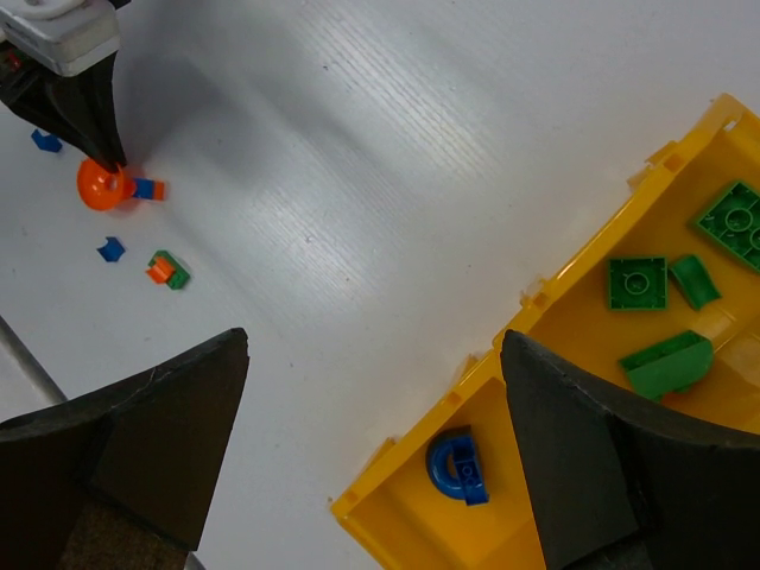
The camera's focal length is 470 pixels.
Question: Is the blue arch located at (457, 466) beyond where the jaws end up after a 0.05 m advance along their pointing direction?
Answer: no

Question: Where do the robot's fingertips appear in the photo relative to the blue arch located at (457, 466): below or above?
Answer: above

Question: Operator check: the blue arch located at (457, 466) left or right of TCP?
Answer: right

